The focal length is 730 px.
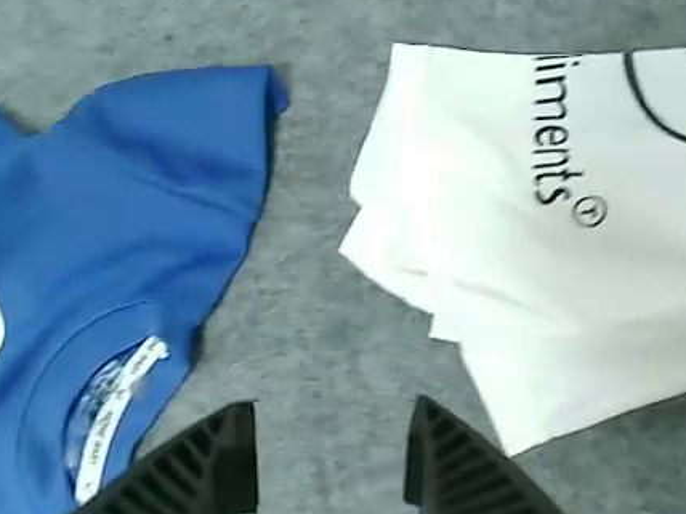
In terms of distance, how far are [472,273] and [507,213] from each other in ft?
0.087

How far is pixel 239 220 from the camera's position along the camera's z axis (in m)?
0.300

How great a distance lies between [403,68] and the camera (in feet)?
0.985

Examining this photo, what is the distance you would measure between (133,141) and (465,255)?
14.4 centimetres

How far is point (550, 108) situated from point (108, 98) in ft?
0.586

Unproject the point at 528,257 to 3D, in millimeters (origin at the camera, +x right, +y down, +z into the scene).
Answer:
(72, 0, 291)

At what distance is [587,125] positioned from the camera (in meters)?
0.294

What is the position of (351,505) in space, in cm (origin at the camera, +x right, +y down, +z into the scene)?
(0.4, 10.0, 29.2)

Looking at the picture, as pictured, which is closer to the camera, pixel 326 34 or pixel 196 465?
pixel 196 465

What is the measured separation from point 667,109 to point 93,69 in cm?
23.7

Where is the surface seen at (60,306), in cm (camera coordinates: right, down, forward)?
(-11.6, 2.0, 29.1)

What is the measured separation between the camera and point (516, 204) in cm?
29.3

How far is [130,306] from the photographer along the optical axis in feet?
0.959

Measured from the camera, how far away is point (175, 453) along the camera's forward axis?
11.4 cm

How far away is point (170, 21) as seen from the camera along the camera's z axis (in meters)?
0.323

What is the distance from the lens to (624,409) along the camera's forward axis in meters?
0.284

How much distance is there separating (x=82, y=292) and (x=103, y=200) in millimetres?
39

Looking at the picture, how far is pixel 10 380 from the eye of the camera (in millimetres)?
287

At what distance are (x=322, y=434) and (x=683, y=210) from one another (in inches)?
6.42

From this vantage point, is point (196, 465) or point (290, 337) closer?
point (196, 465)

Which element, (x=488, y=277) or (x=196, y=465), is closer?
(x=196, y=465)
